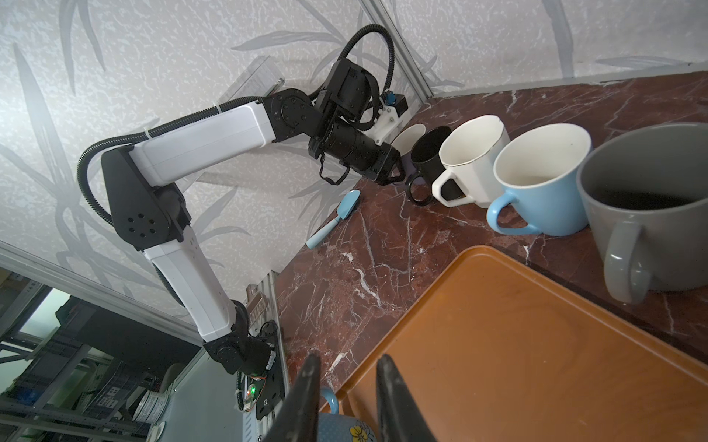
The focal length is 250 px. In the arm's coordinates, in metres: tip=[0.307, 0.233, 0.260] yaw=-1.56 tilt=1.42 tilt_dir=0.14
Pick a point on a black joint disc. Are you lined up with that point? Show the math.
Black joint disc: pixel (293, 111)
Spot straight below the gripper: below the image
Error right in the image ≈ -0.053 m
Error up in the image ≈ 0.322 m
Image right, in the arm's axes = (cos(yaw), sin(yaw)) = (cos(-1.56), sin(-1.56)) = (0.011, -1.000)
Image up, in the arm's axes = (-sin(yaw), cos(yaw)) = (1.000, 0.011)
Move = error right × image right + error up × image up = -0.053 × (0.011, -1.000) + 0.322 × (1.000, 0.011) = (0.321, 0.057) m
Goal = tip + move = (0.307, 0.233) + (0.321, 0.057) = (0.628, 0.290) m
Length of the move = √(0.321² + 0.057²) = 0.326 m
Lined up (within 0.02 m)? 0.326 ≥ 0.02, so no
